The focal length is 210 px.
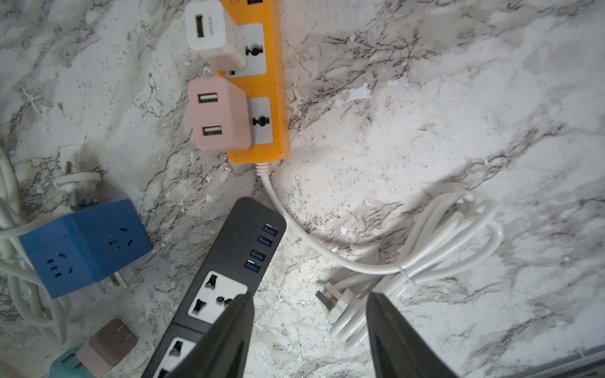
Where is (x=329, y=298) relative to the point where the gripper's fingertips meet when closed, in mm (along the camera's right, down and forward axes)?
(26, 55, 120)

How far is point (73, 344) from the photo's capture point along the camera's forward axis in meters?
0.274

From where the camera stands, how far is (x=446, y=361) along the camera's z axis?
225 millimetres

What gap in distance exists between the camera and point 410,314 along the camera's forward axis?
22.0 centimetres

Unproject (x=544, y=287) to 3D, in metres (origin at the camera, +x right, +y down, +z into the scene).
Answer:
(0.230, 0.089, 0.202)

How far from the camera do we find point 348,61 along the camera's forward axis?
18.6 cm

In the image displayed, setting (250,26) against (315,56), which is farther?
(315,56)

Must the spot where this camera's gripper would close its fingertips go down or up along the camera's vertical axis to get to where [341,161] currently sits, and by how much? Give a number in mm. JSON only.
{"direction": "up", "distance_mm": 73}

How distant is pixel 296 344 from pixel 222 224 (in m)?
0.152

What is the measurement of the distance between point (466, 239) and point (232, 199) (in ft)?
0.684

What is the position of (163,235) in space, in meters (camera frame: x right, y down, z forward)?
(-0.155, 0.049, 0.233)

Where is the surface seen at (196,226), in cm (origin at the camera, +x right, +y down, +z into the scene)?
(-11.5, 4.0, 22.8)

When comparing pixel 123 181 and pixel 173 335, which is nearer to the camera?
pixel 173 335

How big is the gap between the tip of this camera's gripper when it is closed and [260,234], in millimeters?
98

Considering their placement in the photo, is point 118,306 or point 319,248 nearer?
point 319,248

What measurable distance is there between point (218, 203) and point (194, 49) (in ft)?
0.433

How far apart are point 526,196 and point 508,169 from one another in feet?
0.095

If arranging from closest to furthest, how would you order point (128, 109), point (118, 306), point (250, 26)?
point (250, 26), point (128, 109), point (118, 306)

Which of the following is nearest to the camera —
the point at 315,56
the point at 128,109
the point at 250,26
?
the point at 250,26

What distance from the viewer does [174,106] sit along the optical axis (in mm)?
208

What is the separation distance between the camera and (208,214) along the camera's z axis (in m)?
0.224

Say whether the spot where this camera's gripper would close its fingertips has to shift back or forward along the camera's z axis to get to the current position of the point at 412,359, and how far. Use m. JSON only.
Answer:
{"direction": "back", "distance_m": 0.032}

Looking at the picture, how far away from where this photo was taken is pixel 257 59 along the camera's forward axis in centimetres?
16.3

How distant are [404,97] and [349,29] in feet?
0.238

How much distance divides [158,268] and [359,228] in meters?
0.229

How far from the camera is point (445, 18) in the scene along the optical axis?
173 millimetres

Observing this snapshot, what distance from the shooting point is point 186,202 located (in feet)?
0.735
